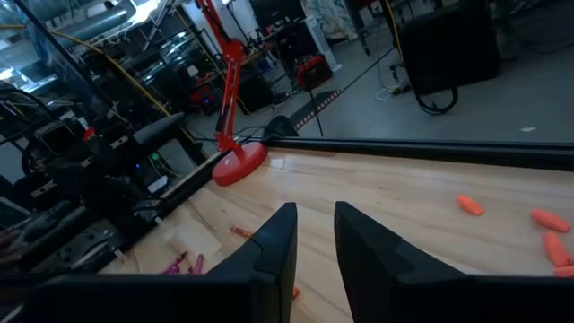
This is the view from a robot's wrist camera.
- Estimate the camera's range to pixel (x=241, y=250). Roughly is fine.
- The picture puts pixel (x=241, y=250) at a depth of 0.07 m.
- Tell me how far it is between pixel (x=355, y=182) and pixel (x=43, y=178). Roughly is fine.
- The Euclidean distance from pixel (x=355, y=182) to pixel (x=43, y=178) measures 0.50 m.
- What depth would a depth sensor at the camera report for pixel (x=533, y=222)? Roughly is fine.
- The range from the camera to pixel (x=533, y=222) is 0.25 m.
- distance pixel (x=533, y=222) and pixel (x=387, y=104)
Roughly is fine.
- Pixel (x=387, y=104) lies at a distance from pixel (x=533, y=222) of about 2.46 m.
